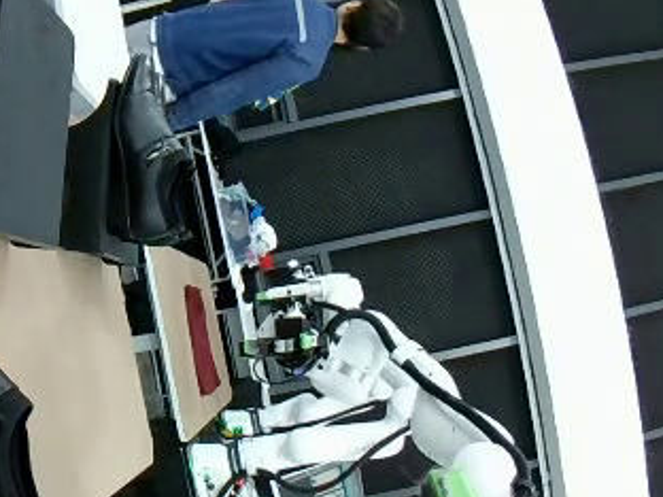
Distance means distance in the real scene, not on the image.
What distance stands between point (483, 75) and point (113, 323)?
4322mm

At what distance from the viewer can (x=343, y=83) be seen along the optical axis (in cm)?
519.4

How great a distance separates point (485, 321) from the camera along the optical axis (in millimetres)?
5027

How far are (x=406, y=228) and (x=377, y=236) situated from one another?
8.08 inches

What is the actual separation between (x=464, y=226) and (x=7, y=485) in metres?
4.76

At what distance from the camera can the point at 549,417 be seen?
4.85m

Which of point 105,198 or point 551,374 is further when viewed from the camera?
point 551,374

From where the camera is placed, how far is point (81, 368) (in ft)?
3.17

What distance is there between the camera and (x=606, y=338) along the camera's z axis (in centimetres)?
485.4

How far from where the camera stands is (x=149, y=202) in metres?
1.03

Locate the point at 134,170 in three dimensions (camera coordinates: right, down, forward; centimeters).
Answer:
(-26.3, -10.6, 101.4)

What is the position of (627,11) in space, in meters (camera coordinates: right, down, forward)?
(2.203, -1.715, 5.205)

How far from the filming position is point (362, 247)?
5.07m

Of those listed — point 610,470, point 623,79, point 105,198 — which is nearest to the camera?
point 105,198

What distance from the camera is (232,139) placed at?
5052mm

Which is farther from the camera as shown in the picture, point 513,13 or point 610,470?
point 513,13

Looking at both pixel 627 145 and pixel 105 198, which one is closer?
pixel 105 198

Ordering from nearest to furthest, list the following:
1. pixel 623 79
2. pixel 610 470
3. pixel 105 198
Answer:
pixel 105 198
pixel 610 470
pixel 623 79

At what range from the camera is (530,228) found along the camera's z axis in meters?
4.93

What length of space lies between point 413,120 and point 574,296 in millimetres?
1583

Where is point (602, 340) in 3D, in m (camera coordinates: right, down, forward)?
(1.793, 0.585, 4.851)

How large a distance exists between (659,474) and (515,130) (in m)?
2.52

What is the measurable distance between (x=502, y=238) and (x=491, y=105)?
886 millimetres
